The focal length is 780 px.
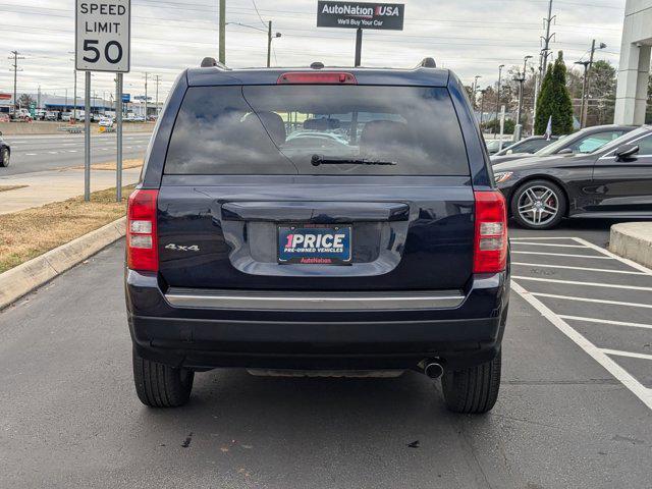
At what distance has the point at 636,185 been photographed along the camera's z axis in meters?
12.0

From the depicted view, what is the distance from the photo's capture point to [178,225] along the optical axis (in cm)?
362

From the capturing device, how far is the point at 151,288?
11.9 feet

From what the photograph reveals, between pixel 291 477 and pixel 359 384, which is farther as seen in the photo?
pixel 359 384

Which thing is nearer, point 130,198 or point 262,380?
point 130,198

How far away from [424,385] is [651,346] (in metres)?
2.07

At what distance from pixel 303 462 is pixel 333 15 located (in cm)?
3920

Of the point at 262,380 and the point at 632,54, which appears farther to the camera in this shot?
the point at 632,54

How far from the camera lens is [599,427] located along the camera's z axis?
4.22 metres

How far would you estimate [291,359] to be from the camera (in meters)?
3.68

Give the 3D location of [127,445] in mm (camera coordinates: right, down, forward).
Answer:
(-992, 1007, 3922)

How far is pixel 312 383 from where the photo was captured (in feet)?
16.2

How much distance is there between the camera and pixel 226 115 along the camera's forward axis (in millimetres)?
3855

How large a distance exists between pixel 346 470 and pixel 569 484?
1.01m

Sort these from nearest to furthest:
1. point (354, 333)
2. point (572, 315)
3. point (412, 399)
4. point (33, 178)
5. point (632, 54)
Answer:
point (354, 333) → point (412, 399) → point (572, 315) → point (33, 178) → point (632, 54)

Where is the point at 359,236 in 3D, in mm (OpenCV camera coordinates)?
(151, -35, 3578)

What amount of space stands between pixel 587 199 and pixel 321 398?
872cm

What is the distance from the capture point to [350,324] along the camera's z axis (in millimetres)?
3543

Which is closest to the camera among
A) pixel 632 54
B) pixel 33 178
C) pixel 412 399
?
pixel 412 399

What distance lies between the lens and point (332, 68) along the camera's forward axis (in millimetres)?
4000

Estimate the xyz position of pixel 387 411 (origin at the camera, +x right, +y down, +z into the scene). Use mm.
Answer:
(351, 950, 4469)

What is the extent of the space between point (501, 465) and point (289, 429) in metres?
1.11

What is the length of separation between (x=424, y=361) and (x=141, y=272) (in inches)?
55.4
